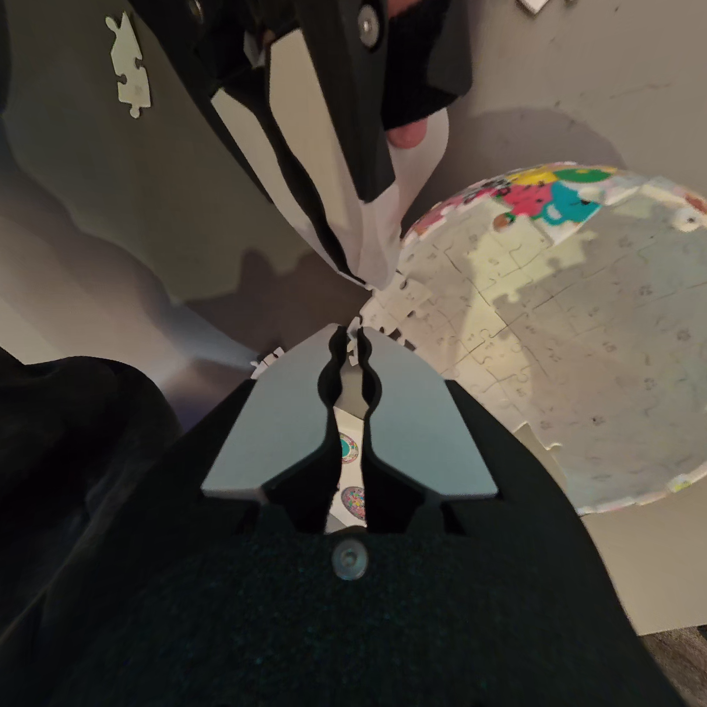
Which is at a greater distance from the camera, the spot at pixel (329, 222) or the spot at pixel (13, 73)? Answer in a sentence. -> Of the spot at pixel (329, 222) and the spot at pixel (13, 73), the camera is farther from the spot at pixel (13, 73).
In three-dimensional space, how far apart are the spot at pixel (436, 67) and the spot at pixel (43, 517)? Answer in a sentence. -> The actual distance between the spot at pixel (436, 67) and the spot at pixel (43, 517) is close to 25.2 cm.
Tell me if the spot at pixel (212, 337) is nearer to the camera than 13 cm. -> No
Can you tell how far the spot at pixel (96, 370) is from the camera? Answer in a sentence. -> The estimated depth of the spot at pixel (96, 370) from the camera is 20.6 cm.
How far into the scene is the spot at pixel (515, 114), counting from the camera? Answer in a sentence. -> The spot at pixel (515, 114) has a depth from the camera of 14.5 cm.
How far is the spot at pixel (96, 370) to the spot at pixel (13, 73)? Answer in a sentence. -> From the spot at pixel (96, 370) to the spot at pixel (13, 73) it is 21.3 cm.
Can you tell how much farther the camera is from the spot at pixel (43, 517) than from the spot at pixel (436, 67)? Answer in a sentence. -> The additional distance from the camera to the spot at pixel (43, 517), beyond the spot at pixel (436, 67), is 7.6 cm.
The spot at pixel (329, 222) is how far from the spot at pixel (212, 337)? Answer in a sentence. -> A straight line from the spot at pixel (212, 337) to the spot at pixel (329, 222) would be 19.8 cm long.
